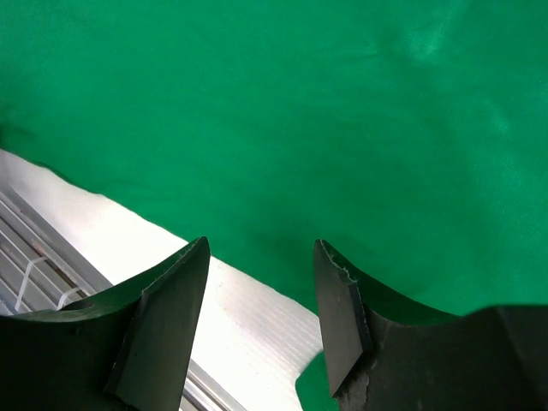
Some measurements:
Input: Should the end effector go left or right so it's aligned with the green cloth at [378, 128]?
Output: The answer is right.
Input: How much farther forward along the gripper's pointing direction is the green cloth at [378, 128] than the fingertips?
Output: I'd say 2.2 inches.
